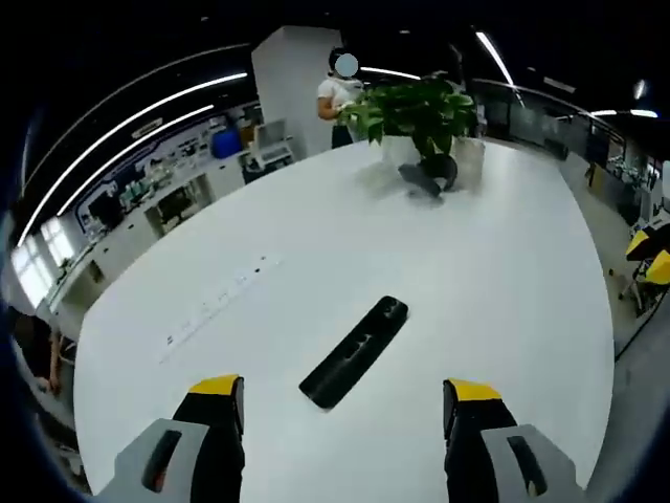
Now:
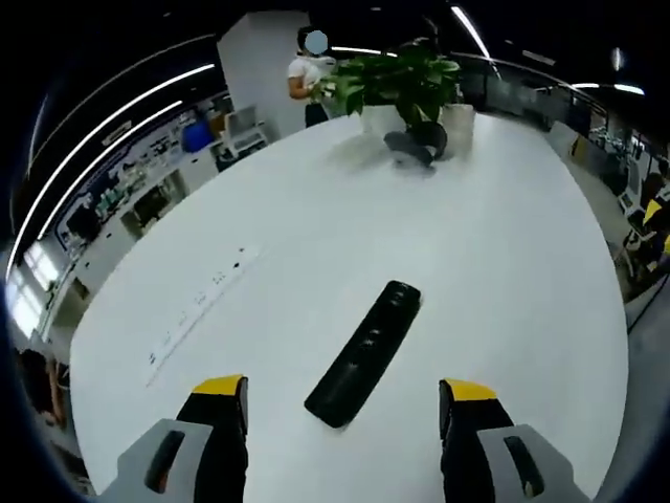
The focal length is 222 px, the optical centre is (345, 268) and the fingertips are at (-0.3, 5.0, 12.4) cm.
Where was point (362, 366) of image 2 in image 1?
[352, 360]
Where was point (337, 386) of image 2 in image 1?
[330, 373]
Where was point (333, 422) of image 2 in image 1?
[322, 403]
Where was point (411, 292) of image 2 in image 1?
[401, 307]
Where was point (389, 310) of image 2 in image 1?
[380, 320]
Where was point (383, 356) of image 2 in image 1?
[370, 355]
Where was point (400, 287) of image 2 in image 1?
[392, 302]
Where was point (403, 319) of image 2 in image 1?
[391, 328]
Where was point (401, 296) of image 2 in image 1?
[392, 309]
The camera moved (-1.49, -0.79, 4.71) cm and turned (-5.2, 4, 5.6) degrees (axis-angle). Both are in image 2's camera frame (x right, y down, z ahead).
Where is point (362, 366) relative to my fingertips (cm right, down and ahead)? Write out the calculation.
Match in image 1: (352, 360)
Lens distortion: small
With the camera's turn undone = (352, 360) rotated by (5.2, -4, -5.6) degrees = (344, 337)
Shift in y = 337 - 366 = -29 px
Pixels from centre = 337 - 268 = 69 px
Depth = (focal length * move down - pixels from centre * move ahead) / shift = (222 * (-0.79) - 69 * 4.71) / (-29) = (-175.38 - 324.99) / (-29) = -500.37 / (-29) = 17.3 cm
Right of the camera ~ 1.4 cm
Down from the camera ~ 8.2 cm
From the fingertips = (right, down, depth) - fingertips = (1.4, 8.2, 17.3) - (-0.3, 5.0, 12.4) = (1.7, 3.2, 4.9) cm
If I closed now, would that point be between the fingertips? no
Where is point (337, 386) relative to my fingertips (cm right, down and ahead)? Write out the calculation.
Match in image 1: (330, 373)
Lens distortion: small
With the camera's turn undone = (330, 373) rotated by (5.2, -4, -5.6) degrees = (324, 351)
Shift in y = 351 - 386 = -35 px
Pixels from centre = 351 - 268 = 83 px
Depth = (focal length * move down - pixels from centre * move ahead) / shift = (222 * (-0.79) - 83 * 4.71) / (-35) = (-175.38 - 390.93) / (-35) = -566.31 / (-35) = 16.2 cm
Right of the camera ~ -0.6 cm
Down from the camera ~ 9.6 cm
From the fingertips = (right, down, depth) - fingertips = (-0.6, 9.6, 16.2) - (-0.3, 5.0, 12.4) = (-0.3, 4.6, 3.8) cm
If I closed now, would that point be between the fingertips? no
